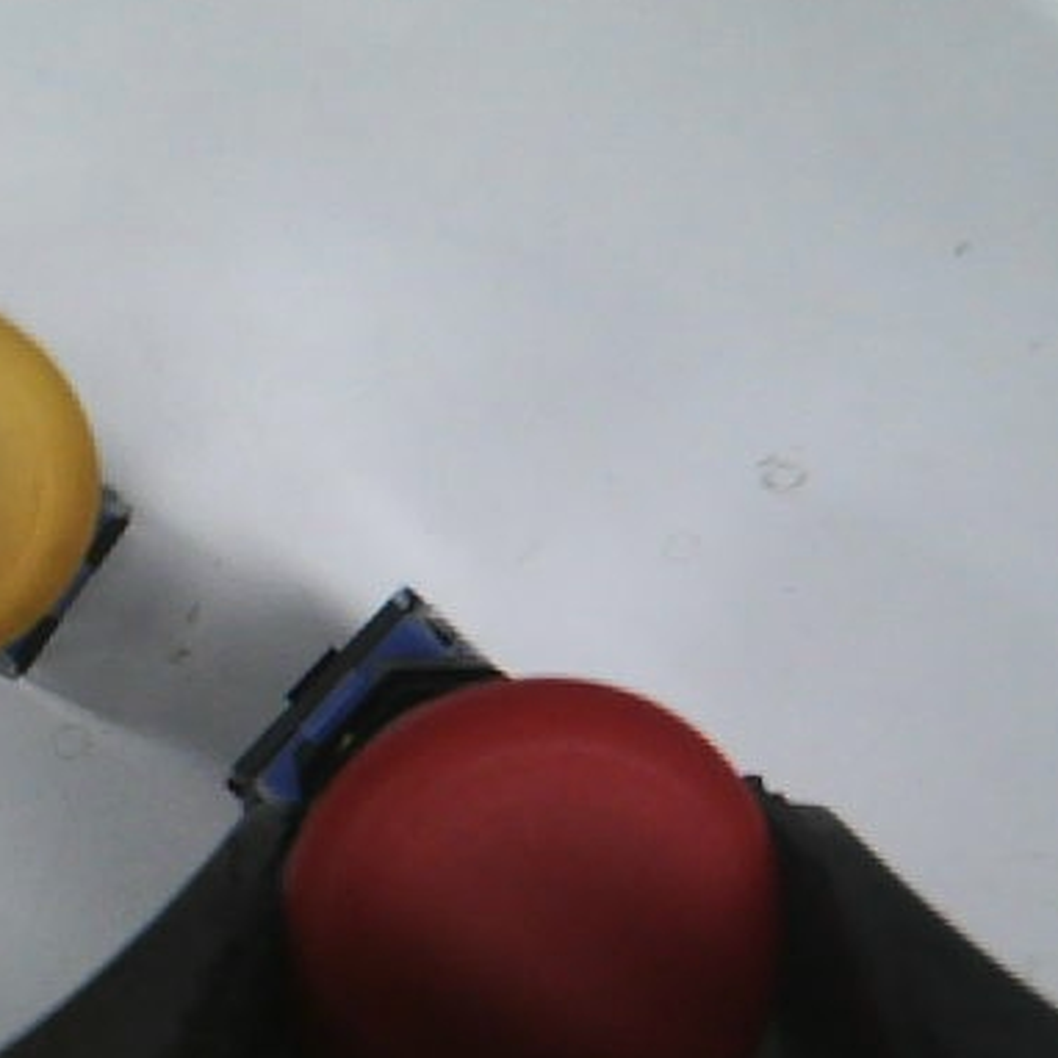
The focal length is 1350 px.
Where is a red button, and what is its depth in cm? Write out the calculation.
Pixel: (533, 879)
Edge pixels: (292, 940), (776, 940)
Size in the image = 776 - 292 = 484 px
True size: about 3.8 cm
Distance from the camera = focal length * true size / size in the image = 1350 * 3.8 / 484 = 10.6 cm
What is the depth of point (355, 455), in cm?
22.3
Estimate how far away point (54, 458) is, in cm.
13.8
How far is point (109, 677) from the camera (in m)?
0.211
